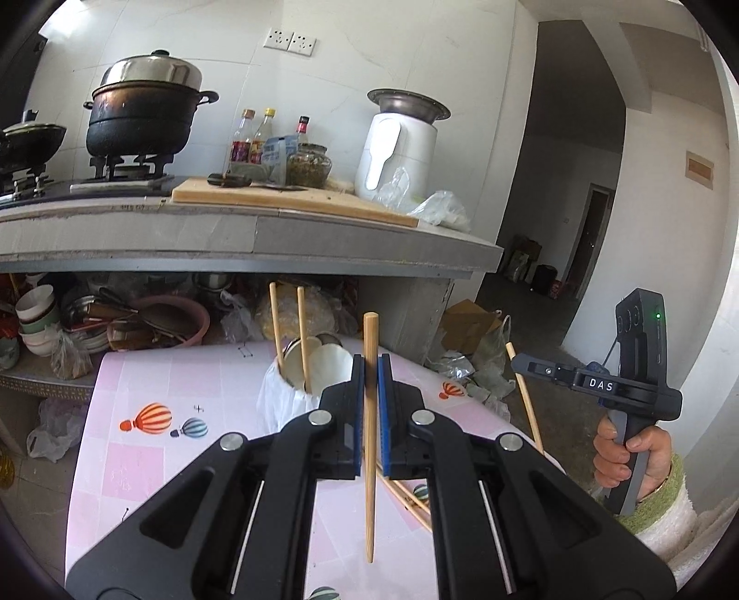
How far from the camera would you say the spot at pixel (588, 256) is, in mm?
3712
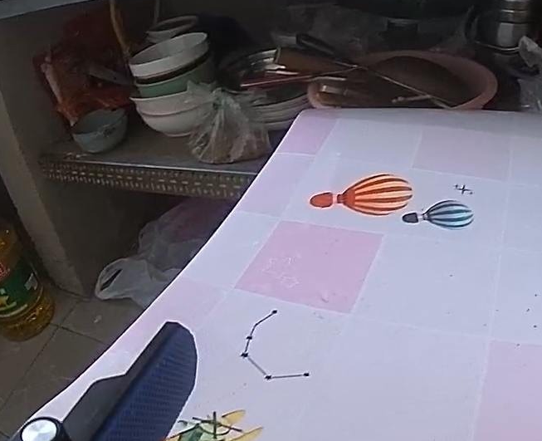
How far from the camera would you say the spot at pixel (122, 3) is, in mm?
1070
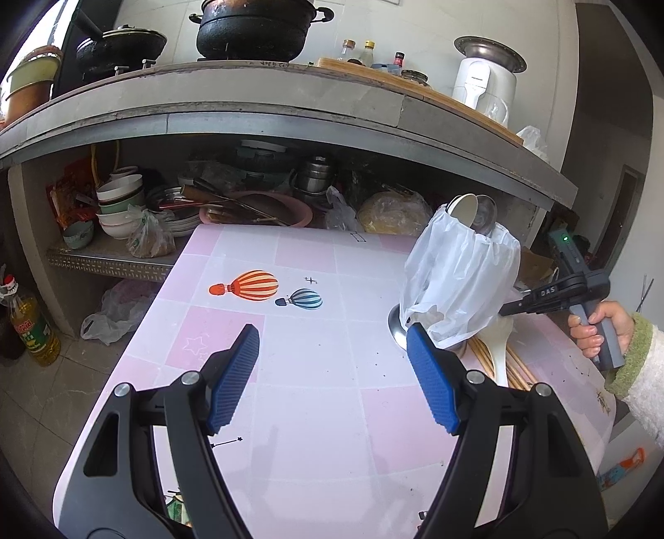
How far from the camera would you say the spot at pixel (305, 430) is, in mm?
187
